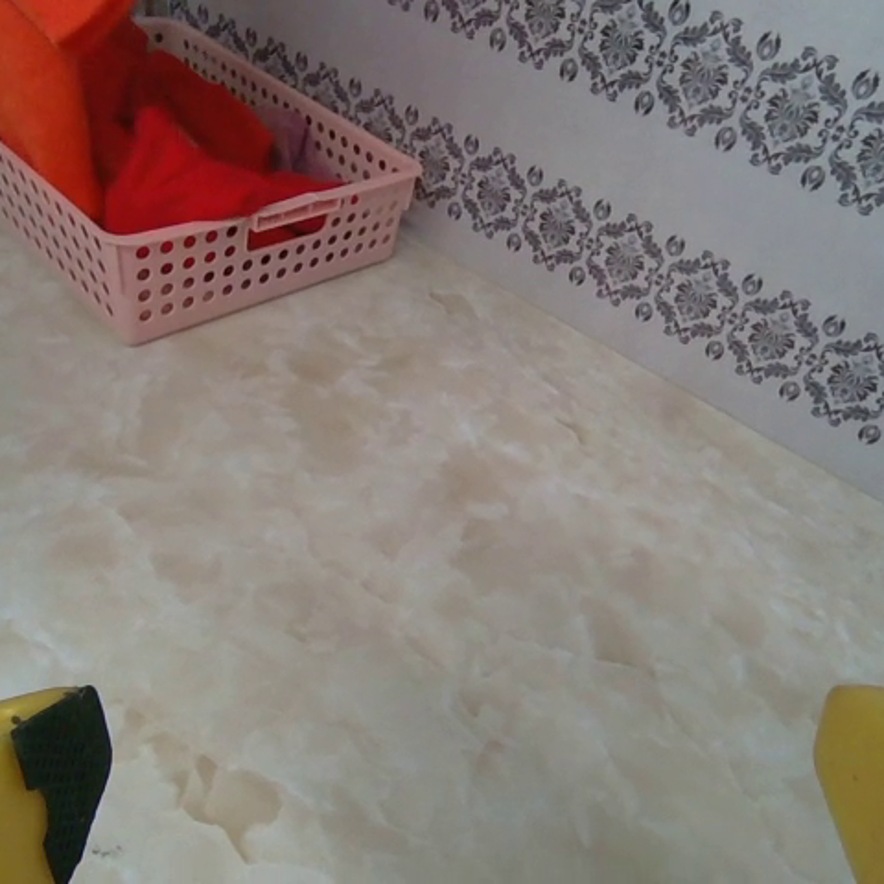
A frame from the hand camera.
[request] is the pink lattice basket at x=153, y=284 more right than the gripper fingers
(Y/N)
[reply] N
[request] Find the distance between the pink lattice basket at x=153, y=284 and the camera. A rough figure will do.
[reply] I'd estimate 17 in.
